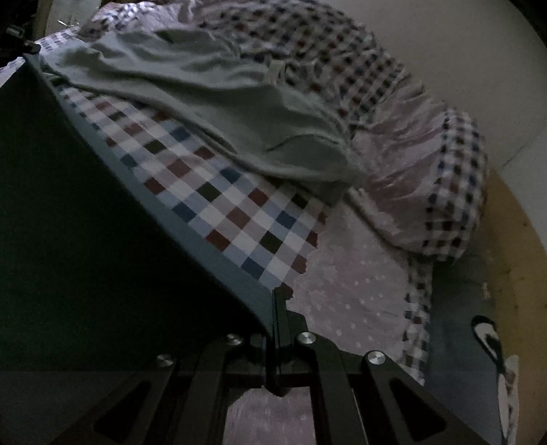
> Point (192, 75) and point (254, 236): which of them is farther from the lens?
point (192, 75)
> Point (137, 149) and point (213, 349): which of them is farther from the lens?
point (137, 149)
> Point (411, 358) and point (418, 87): which of them is farther from the lens?
point (418, 87)
> Depth of point (291, 328) from the viewer? (Unit: cm) Roughly is fine. Just the number.
9
